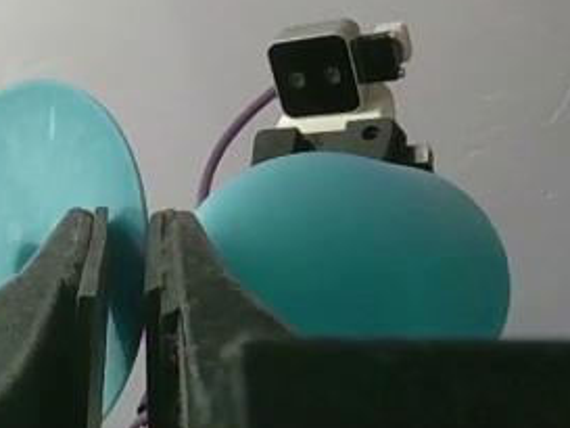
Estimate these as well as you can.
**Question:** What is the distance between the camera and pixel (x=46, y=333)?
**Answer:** 86 millimeters.

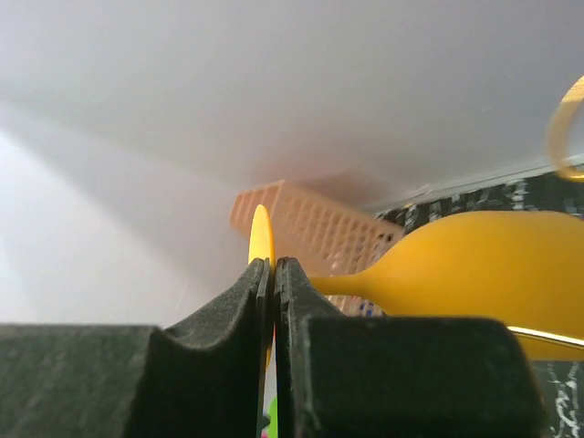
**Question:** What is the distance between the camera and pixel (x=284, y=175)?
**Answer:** 826 millimeters.

